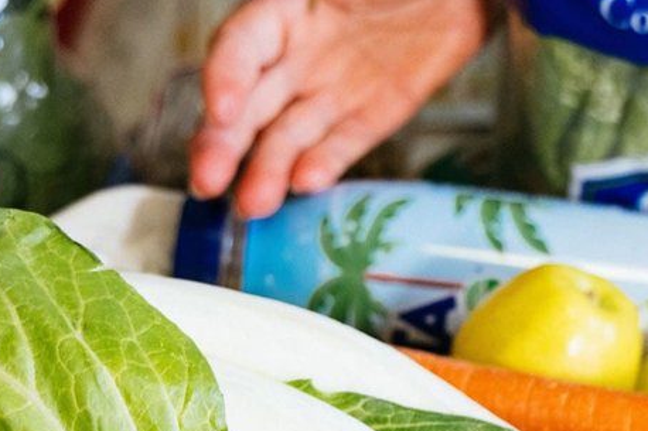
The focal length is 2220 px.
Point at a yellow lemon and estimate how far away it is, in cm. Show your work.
Location: (558, 328)
Edge pixels: (466, 321), (643, 337)
Apparent size = √((643 - 466)² + (337 - 321)²) = 178 px
True size ≈ 5.8 cm
Depth = focal length · true size / apparent size = 2220 · 5.8 / 178 = 72.3 cm
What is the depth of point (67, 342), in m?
0.589
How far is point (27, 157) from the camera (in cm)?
82.4
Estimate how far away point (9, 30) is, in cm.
80.5
